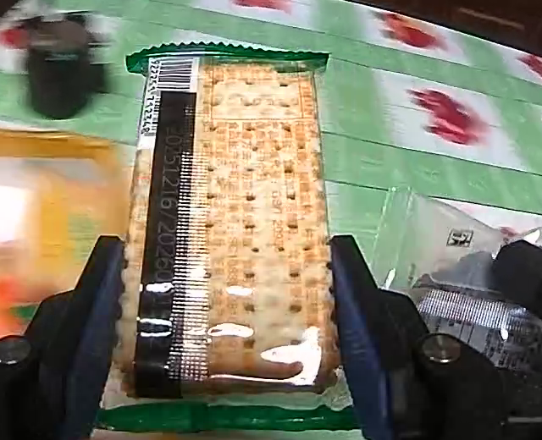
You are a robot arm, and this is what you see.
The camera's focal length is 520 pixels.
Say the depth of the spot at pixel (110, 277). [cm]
Maybe 10.3 cm.
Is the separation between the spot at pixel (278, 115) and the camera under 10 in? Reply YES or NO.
YES
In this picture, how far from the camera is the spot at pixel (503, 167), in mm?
About 439 mm from the camera.
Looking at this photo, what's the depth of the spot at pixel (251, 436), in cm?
The depth is 23.1 cm.
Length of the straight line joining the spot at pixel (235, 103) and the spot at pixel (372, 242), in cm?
Estimated: 22.4 cm.
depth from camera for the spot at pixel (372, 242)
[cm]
I'd estimate 33.7 cm.
